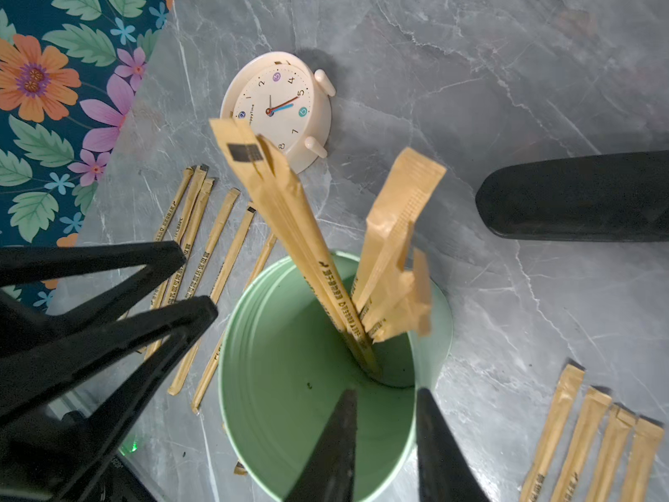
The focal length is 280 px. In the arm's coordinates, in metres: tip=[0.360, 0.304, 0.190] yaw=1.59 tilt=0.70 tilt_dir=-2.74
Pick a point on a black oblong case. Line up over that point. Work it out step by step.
Black oblong case: pixel (606, 195)
Where the gripper would land: (379, 404)
Gap right in the picture: about 0.127 m
Gap up in the picture: about 0.102 m
Picture right, in the arm's axes = (cos(yaw), sin(yaw)) = (cos(1.59), sin(1.59)) = (-0.019, 1.000)
Picture up, in the arm's axes = (-sin(yaw), cos(yaw)) = (-1.000, -0.019)
Move = gap right * picture right + gap up * picture up = 0.127 * (-0.019, 1.000) + 0.102 * (-1.000, -0.019) = (-0.104, 0.125) m
Target = tip + move = (0.360, 0.304) + (-0.104, 0.125) = (0.256, 0.429) m
Distance to move = sqrt((-0.104)^2 + 0.125^2) = 0.163 m
Already lined up (within 0.02 m)? 0.163 >= 0.02, so no
